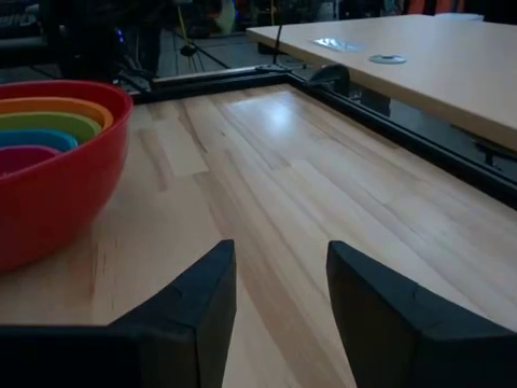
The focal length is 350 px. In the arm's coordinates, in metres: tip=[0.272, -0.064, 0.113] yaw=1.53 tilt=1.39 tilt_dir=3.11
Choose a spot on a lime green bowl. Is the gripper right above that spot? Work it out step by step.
Lime green bowl: pixel (75, 124)
Where the gripper would land: below the picture
Error right in the picture ≈ -0.183 m
Error up in the picture ≈ 0.248 m
Picture right, in the arm's axes = (cos(yaw), sin(yaw)) = (cos(1.53), sin(1.53)) = (0.041, 0.999)
Picture up, in the arm's axes = (-sin(yaw), cos(yaw)) = (-0.999, 0.041)
Move = error right · picture right + error up · picture up = -0.183 · (0.041, 0.999) + 0.248 · (-0.999, 0.041) = (-0.255, -0.173) m
Goal = tip + move = (0.272, -0.064) + (-0.255, -0.173) = (0.017, -0.237) m
Distance to move = √((-0.255)² + (-0.173)²) = 0.308 m
Lined up (within 0.02 m)? 0.308 ≥ 0.02, so no
